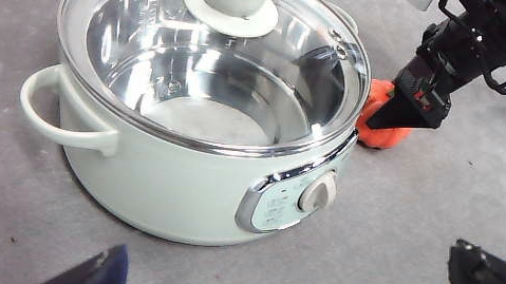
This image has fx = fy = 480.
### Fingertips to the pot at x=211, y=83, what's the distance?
approximately 395 millimeters

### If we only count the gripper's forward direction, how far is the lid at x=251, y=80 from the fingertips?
approximately 378 millimeters

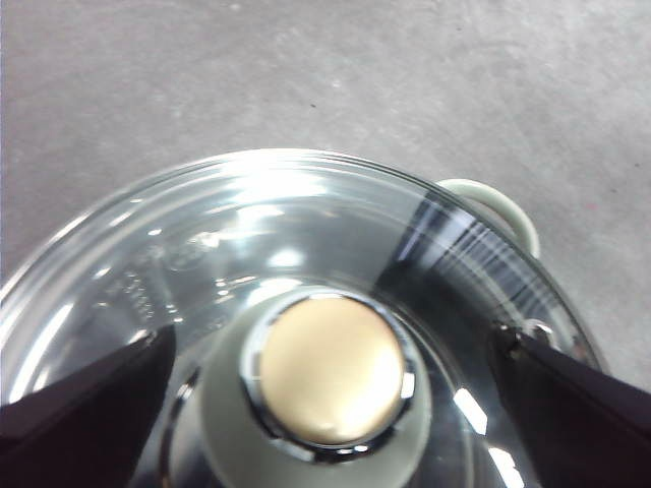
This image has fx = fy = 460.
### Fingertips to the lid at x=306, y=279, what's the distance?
approximately 115 millimeters

